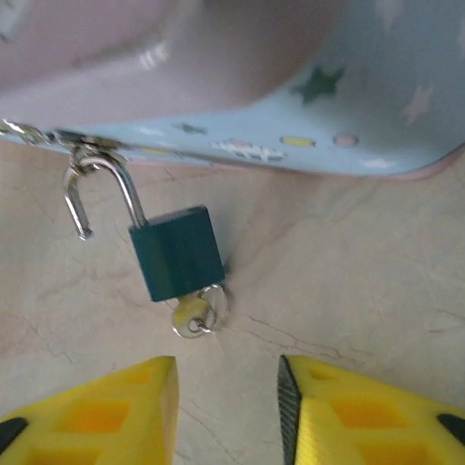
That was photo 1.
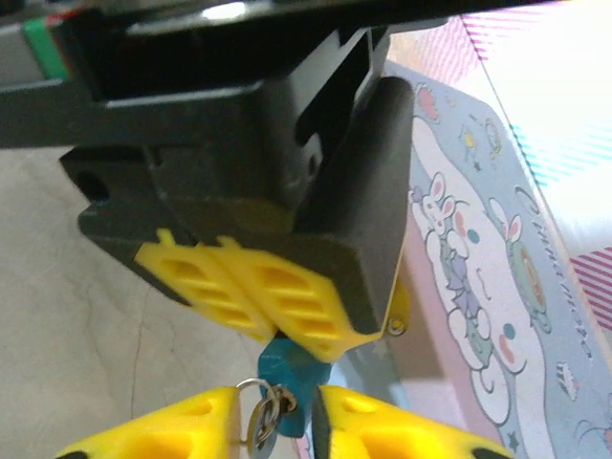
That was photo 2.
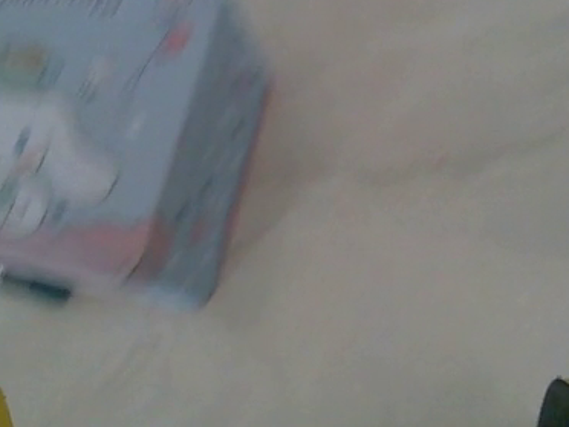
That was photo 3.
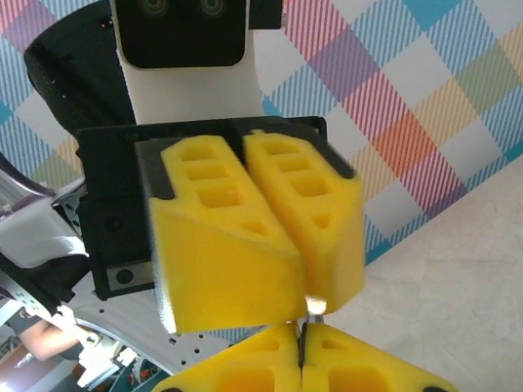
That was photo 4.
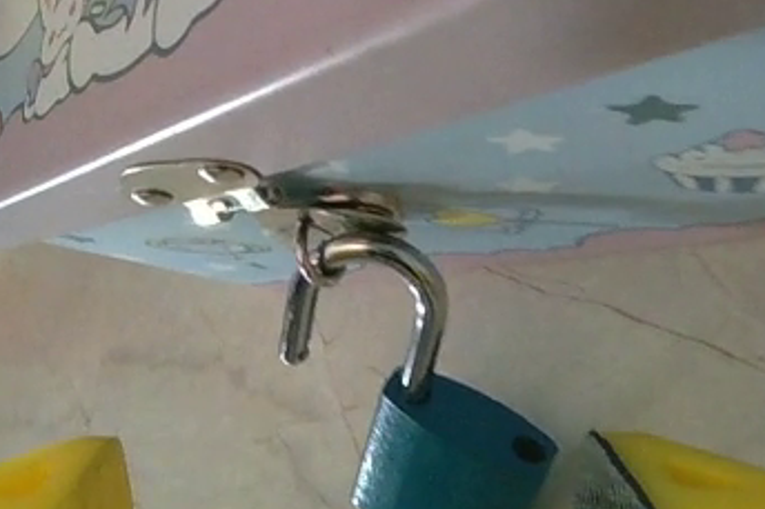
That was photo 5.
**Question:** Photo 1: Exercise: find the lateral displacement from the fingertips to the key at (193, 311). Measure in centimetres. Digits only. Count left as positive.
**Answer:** 1.2

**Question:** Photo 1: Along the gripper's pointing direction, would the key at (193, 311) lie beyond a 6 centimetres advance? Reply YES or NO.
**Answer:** NO

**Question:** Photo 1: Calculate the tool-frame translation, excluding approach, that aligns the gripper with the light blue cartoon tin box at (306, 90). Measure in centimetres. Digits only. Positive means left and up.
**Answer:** (-1.0, 6.6)

